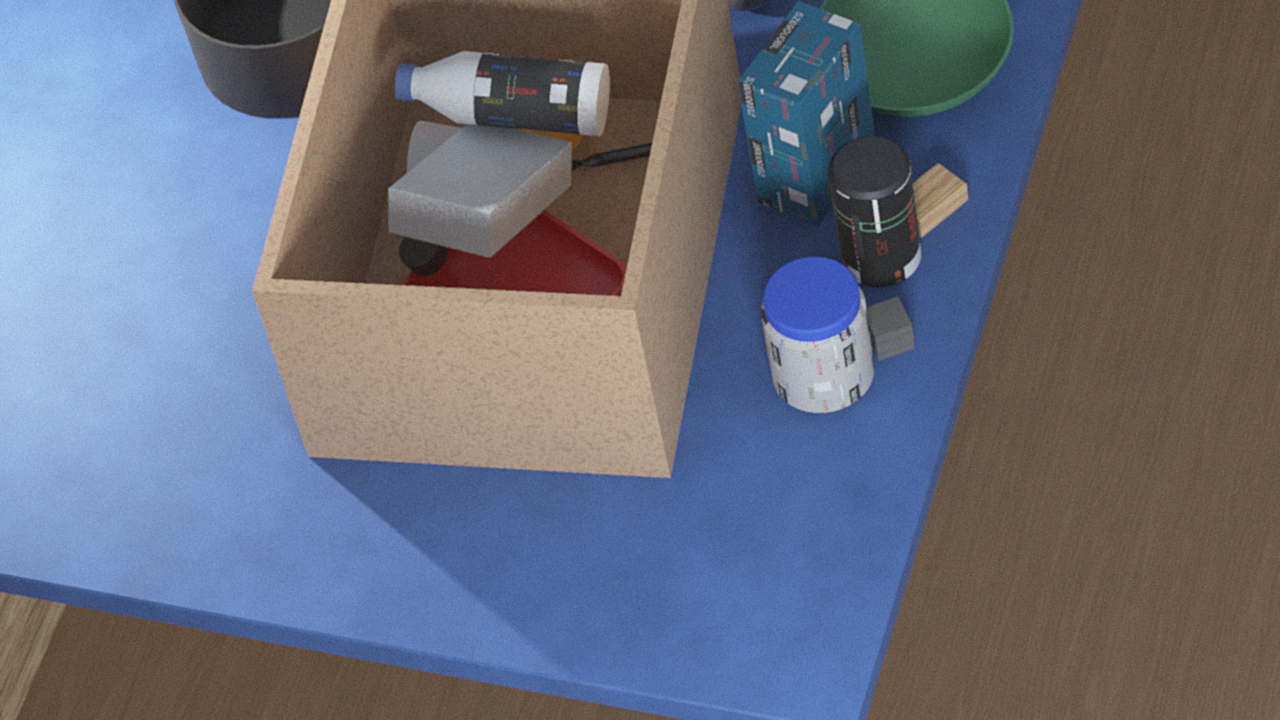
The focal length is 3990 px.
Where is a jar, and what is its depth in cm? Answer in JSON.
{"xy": [817, 335], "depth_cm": 311.8}
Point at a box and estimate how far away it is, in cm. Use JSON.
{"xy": [480, 188], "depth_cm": 318.2}
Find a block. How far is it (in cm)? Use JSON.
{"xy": [889, 328], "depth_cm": 320.3}
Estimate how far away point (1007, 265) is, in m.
4.249
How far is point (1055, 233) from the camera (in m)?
4.266
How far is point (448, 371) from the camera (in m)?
3.110
